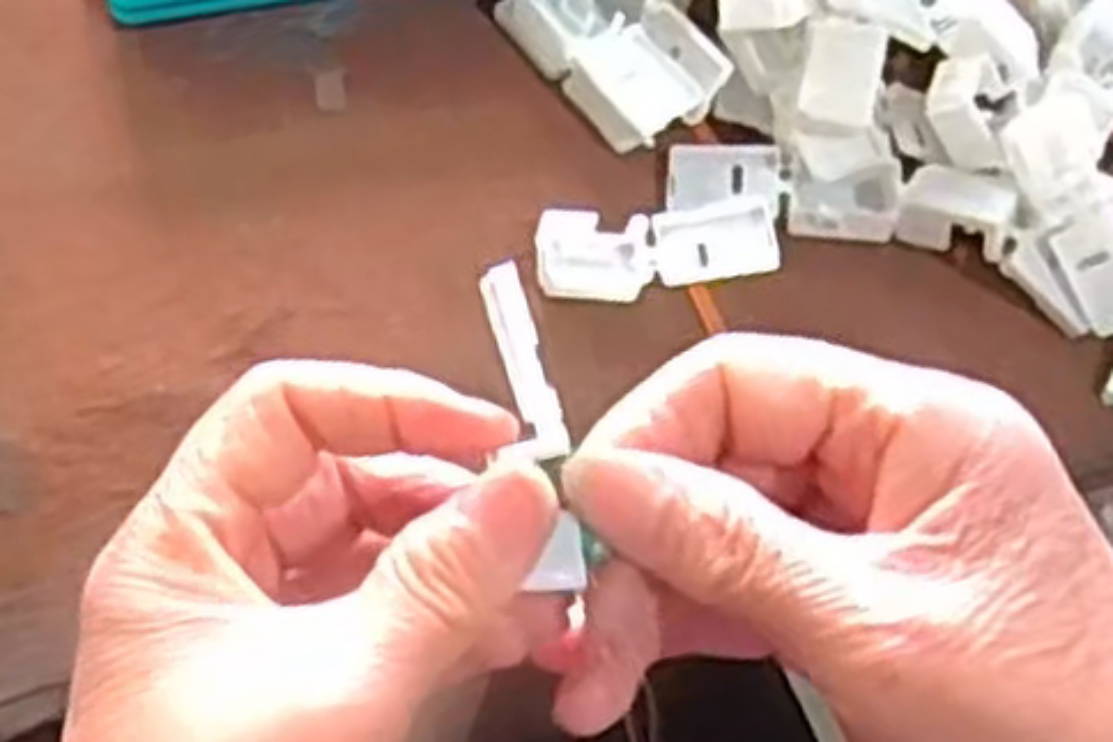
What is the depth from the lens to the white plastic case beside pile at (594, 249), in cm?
37.4
